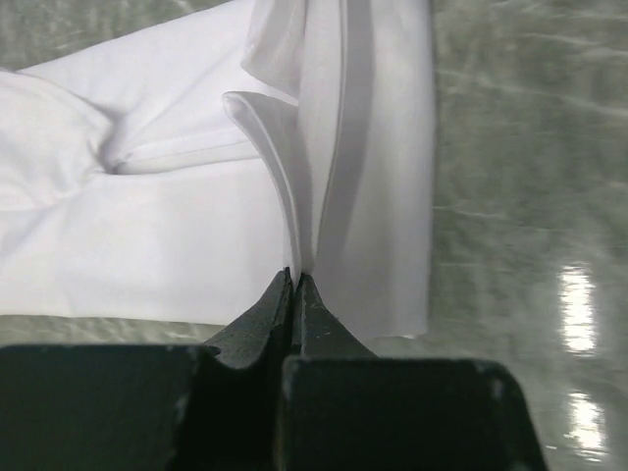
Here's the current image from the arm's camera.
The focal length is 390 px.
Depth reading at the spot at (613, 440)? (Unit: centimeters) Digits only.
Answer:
19.0
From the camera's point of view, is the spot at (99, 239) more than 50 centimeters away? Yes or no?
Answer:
No.
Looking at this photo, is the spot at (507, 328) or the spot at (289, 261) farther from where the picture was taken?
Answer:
spot at (507, 328)
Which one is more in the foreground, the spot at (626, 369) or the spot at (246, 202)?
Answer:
spot at (626, 369)
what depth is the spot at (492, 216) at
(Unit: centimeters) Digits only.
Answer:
21.1
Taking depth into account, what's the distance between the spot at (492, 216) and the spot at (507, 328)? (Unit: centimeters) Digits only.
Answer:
6.1
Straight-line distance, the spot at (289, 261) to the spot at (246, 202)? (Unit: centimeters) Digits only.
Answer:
12.6
